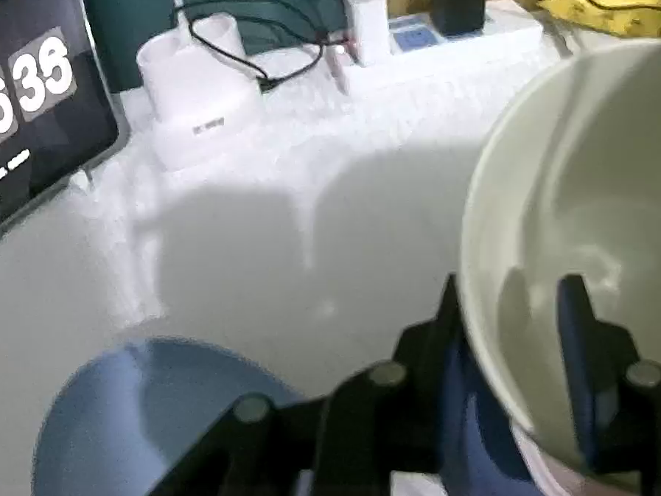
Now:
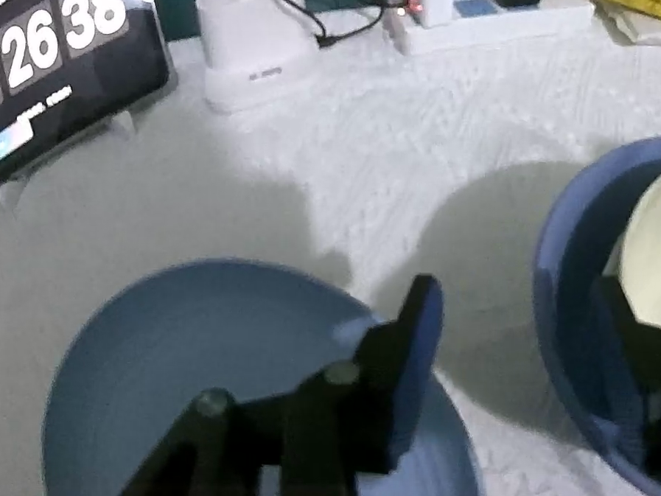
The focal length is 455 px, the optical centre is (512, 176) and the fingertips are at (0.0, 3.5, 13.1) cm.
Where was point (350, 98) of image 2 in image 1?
[290, 148]
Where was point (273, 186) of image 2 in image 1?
[222, 242]
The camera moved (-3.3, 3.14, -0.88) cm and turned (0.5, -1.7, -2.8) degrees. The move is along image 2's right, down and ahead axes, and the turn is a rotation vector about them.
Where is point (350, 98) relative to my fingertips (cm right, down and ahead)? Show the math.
In image 1: (290, 148)
Lens distortion: large, but it has little effect on this depth
Without the rotation = (290, 148) rotated by (-0.5, 1.7, 2.8) degrees = (308, 142)
Parallax in y = 142 - 98 = 44 px
Pixels from centre = 142 - 176 = -34 px
Depth = (focal length * move down - pixels from centre * move ahead) / parallax = (455 * 3.14 - (-34) * (-0.88)) / 44 = (1428.7 - 29.92) / 44 = 1398.78 / 44 = 31.8 cm
Right of the camera ≈ -12.0 cm
Down from the camera ≈ -5.8 cm
Offset = (right, down, depth) - fingertips = (-12.0, -5.8, 31.8) - (0.0, 3.5, 13.1) = (-12.0, -9.3, 18.7) cm
If I closed now, would that point be between the fingertips? no
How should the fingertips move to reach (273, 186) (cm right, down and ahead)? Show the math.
In image 1: (222, 242)
Lens distortion: too large to triangulate
Estimated depth ≈ 25.5 cm
Right of the camera ≈ -14.8 cm
Down from the camera ≈ 0.6 cm
Offset = (right, down, depth) - fingertips = (-14.8, 0.6, 25.5) - (0.0, 3.5, 13.1) = (-14.8, -2.9, 12.4) cm
If I closed now, would that point be between the fingertips? no
